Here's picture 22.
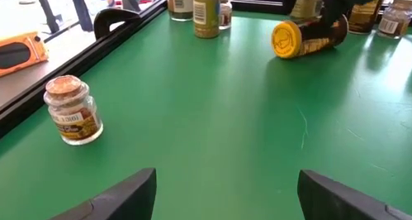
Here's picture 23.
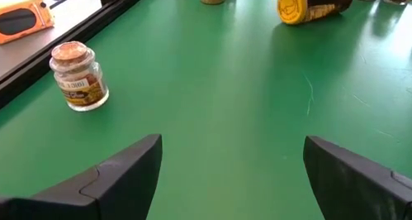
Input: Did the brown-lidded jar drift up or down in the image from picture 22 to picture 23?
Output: up
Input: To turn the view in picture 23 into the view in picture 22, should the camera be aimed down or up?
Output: up
